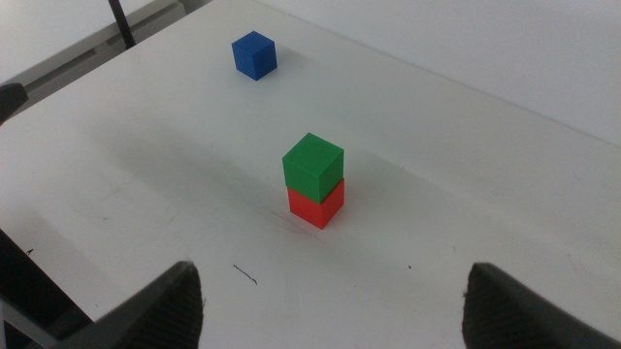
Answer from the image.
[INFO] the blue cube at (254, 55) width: 8 cm
